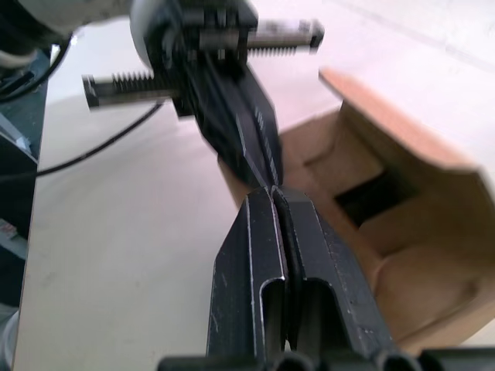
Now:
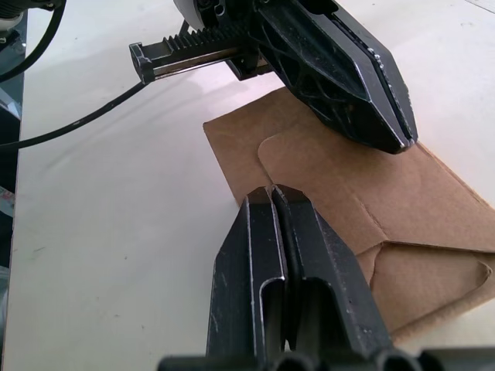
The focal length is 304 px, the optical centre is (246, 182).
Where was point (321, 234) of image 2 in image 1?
on the gripper
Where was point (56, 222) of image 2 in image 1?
[67, 248]
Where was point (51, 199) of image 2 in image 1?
[63, 227]
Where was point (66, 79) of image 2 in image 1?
[79, 115]
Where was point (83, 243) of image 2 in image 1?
[93, 267]
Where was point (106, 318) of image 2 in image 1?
[115, 340]
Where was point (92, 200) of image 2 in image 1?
[103, 227]
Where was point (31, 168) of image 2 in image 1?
[45, 198]
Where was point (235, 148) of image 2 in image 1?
hidden
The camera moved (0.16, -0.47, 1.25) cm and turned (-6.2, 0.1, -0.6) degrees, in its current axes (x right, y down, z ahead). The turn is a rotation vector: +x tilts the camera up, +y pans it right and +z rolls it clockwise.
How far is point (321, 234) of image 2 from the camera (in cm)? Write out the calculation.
Match in image 1: it moves with the camera, so can't triangulate
Depth ≈ 7.3 cm
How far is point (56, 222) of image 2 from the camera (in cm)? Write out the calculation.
Match in image 1: (67, 248)
Lens distortion: small
With the camera's turn undone = (67, 248) rotated by (6.2, -0.1, 0.6) degrees = (69, 212)
Disparity in x = 69 - 56 = 13 px
Pixels from centre = 69 - 246 = -177 px
Depth = (focal length · move right - pixels from centre · move ahead) / disparity = (304 · 0.16 - (-177) · 1.25) / 13 = (48.64 - (-221.25)) / 13 = 269.89 / 13 = 20.8 cm
